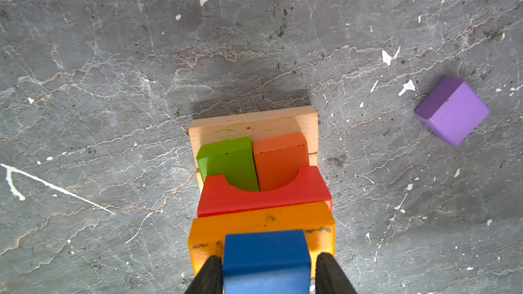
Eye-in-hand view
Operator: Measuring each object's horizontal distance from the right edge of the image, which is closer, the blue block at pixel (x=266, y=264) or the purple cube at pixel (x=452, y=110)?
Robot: The purple cube
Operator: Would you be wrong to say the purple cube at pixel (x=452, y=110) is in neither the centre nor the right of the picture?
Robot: Yes
